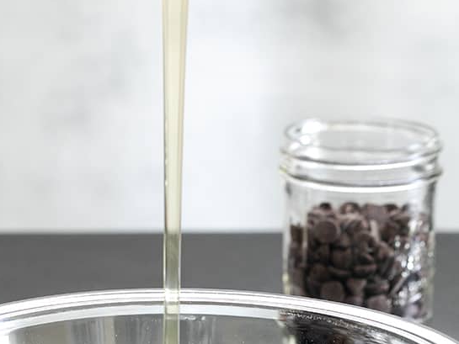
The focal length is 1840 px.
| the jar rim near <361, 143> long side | 8 cm |
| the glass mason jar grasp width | 7 cm |
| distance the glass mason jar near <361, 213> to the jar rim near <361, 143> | 13 cm |
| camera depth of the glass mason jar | 90 cm |
